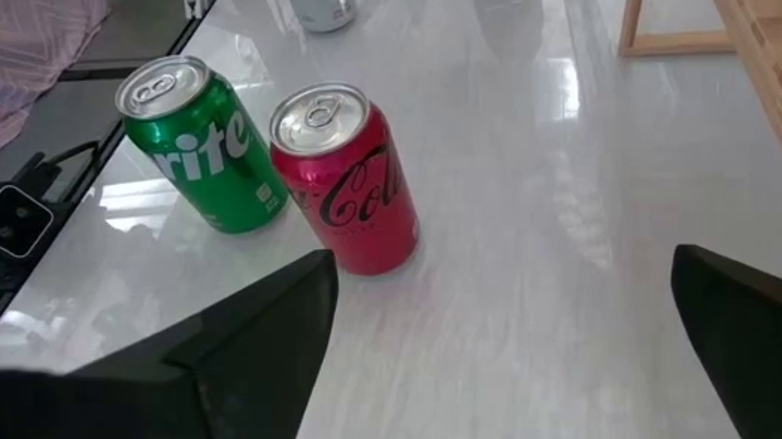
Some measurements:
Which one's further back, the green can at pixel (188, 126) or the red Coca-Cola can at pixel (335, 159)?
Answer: the green can
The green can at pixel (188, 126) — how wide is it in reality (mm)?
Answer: about 65 mm
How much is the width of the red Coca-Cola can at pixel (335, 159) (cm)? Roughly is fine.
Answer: about 6 cm
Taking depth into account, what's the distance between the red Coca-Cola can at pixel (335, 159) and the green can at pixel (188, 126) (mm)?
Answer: about 105 mm
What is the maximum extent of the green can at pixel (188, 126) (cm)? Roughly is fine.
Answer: about 13 cm
